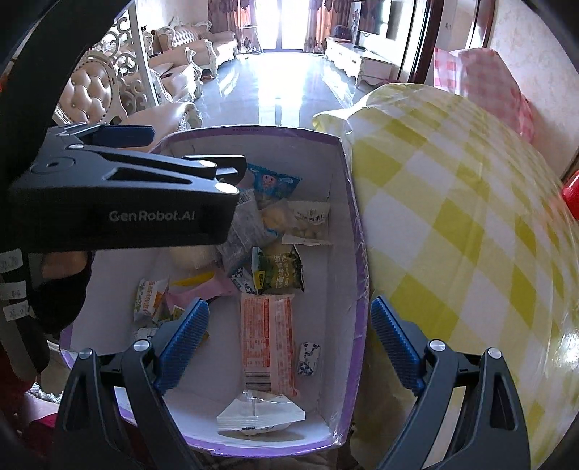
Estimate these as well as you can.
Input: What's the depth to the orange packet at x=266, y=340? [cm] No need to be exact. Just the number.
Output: 19
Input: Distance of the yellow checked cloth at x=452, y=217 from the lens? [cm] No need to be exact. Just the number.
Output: 18
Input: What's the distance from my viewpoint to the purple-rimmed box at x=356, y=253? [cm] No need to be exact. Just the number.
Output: 17
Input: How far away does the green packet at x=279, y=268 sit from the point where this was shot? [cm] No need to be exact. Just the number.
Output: 24
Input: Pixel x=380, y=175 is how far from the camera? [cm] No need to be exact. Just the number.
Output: 20
